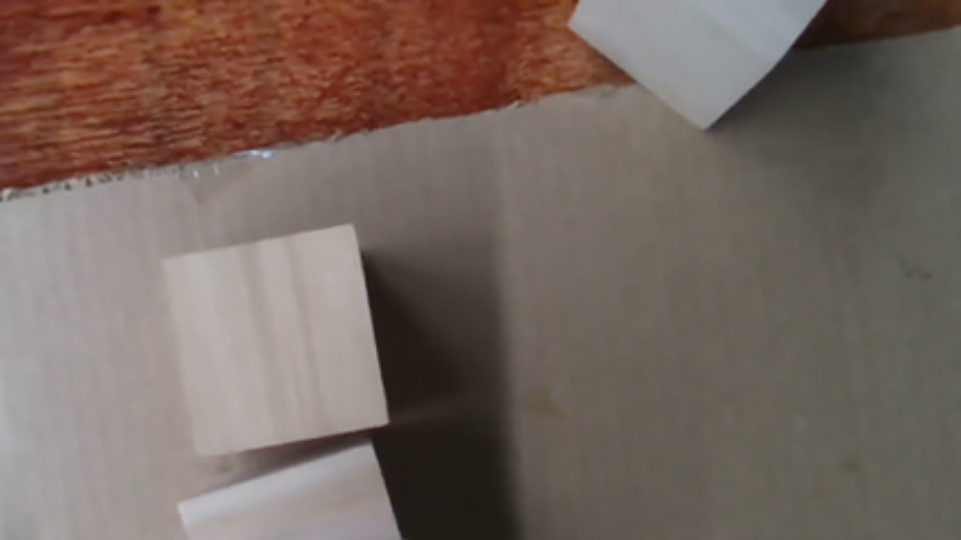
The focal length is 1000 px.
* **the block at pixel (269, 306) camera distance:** 29.1 centimetres
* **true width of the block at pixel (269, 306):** 5.7 centimetres
